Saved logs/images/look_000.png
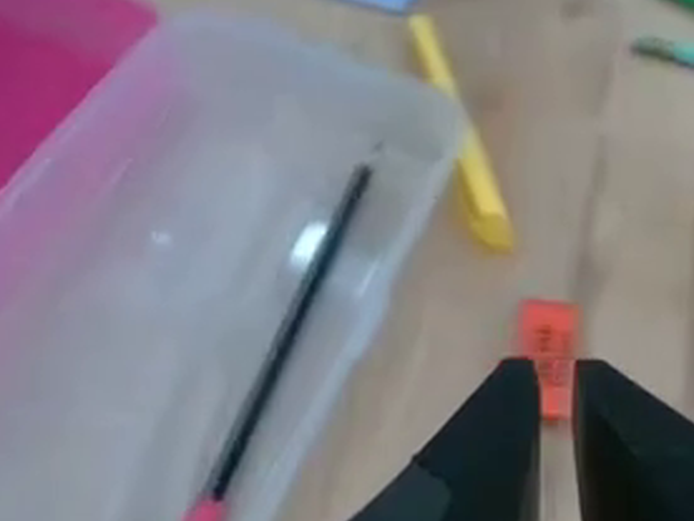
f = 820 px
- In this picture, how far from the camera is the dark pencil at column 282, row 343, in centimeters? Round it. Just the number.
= 29
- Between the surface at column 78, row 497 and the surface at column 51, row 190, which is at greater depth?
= surface at column 51, row 190
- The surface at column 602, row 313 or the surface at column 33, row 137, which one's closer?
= surface at column 602, row 313
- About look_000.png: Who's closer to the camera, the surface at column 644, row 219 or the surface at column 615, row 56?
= surface at column 644, row 219
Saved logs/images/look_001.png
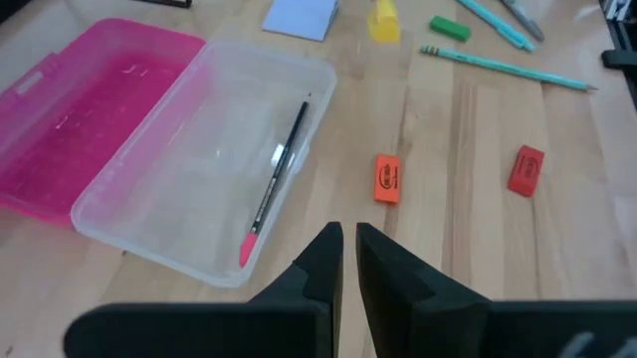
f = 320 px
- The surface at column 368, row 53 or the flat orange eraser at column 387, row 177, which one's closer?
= flat orange eraser at column 387, row 177
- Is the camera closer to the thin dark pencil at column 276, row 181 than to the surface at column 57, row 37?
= Yep
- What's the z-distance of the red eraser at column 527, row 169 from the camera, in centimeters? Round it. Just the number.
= 28
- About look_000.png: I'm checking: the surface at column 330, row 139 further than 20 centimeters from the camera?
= Yep
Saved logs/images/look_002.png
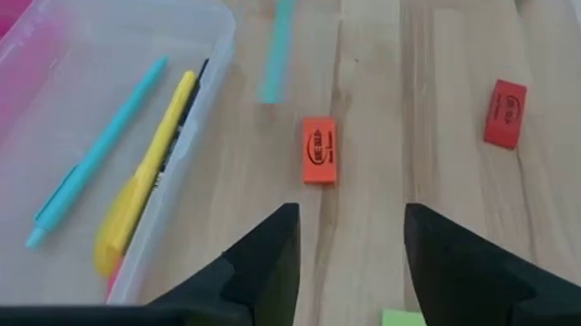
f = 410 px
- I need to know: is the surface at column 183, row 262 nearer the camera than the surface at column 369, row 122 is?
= Yep
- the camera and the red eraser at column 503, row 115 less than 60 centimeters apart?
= Yep
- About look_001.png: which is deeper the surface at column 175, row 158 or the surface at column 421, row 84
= surface at column 421, row 84
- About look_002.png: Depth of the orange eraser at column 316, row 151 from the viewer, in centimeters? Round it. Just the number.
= 24
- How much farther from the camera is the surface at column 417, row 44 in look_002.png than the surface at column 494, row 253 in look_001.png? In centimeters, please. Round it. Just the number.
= 5
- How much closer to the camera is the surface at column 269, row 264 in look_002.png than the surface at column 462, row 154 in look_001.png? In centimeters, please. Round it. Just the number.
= 22
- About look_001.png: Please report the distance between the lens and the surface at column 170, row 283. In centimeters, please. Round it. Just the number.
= 23
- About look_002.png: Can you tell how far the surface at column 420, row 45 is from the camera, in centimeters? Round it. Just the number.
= 29
